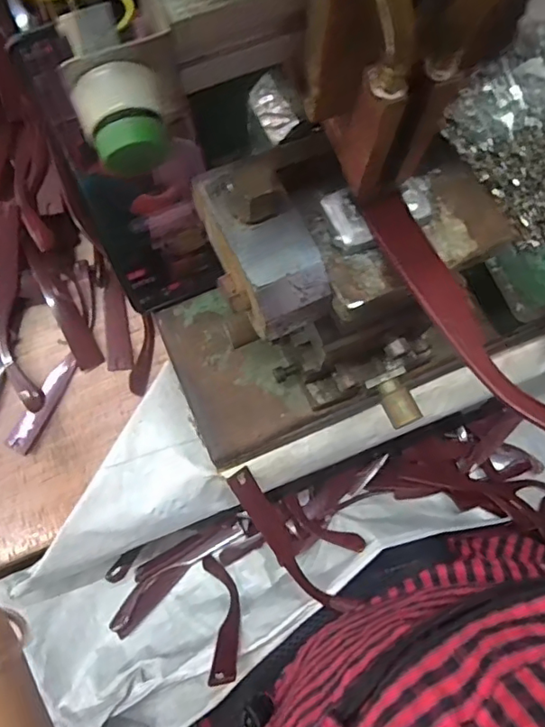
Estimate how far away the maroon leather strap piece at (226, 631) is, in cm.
44.8
